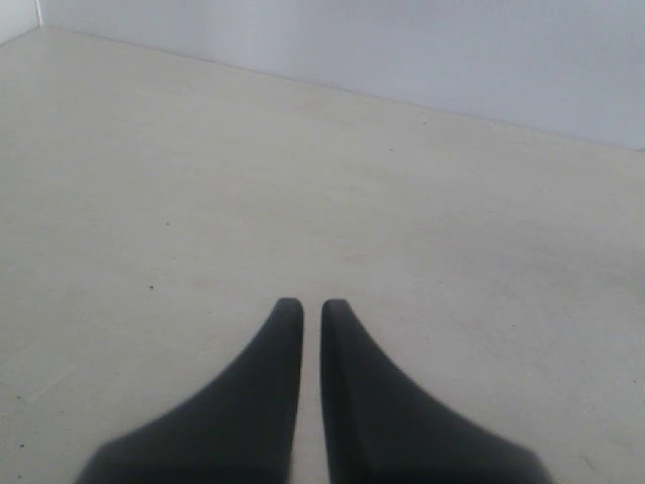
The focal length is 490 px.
Prompt: dist the point at (336, 29) to the point at (276, 349) in mm?
Response: I get 569 millimetres.

Prompt: dist the point at (408, 281) to the point at (583, 137) in mm?
Response: I get 419 millimetres.

Prompt: dist the point at (411, 183) to the point at (401, 396) in mm?
Response: I get 433 millimetres.

Prompt: Checking: how far is the point at (336, 29) from my camera right now in mm?
Response: About 598 millimetres.

Prompt: What distance separates the point at (408, 281) from the camera in mm?
Response: That's 378 millimetres.

Prompt: How far away from the viewer does the point at (411, 183) sit in mm?
Response: I'd say 495 millimetres.

Prompt: camera distance: the point at (429, 146) less than the point at (276, 349)?
Response: No.

Prompt: i need the depth for the point at (583, 137)
I need it in mm.
Response: About 653 millimetres from the camera.

